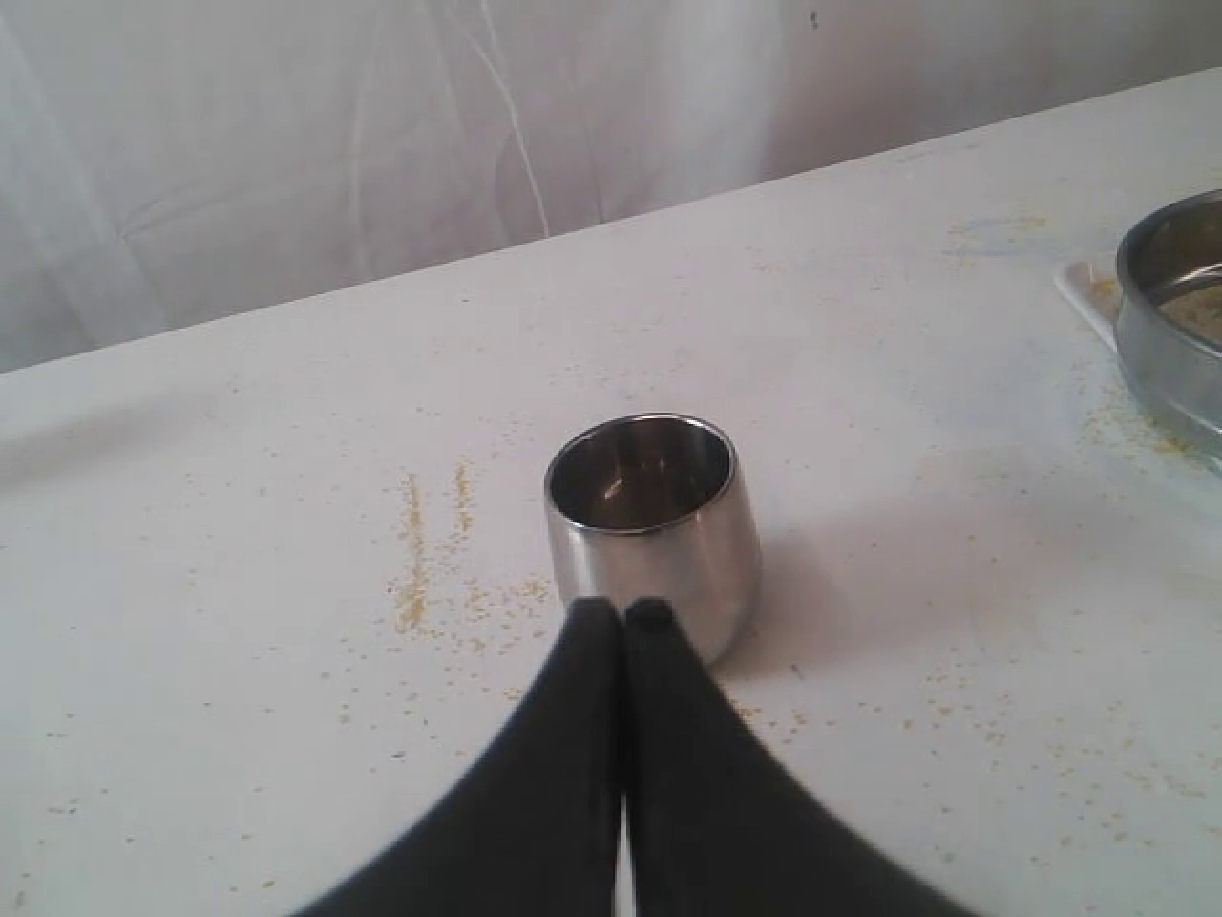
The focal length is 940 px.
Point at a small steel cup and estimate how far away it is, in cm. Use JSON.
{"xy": [646, 501], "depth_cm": 35.2}
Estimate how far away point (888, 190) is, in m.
0.68
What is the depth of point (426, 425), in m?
0.51
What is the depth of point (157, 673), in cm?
38.7
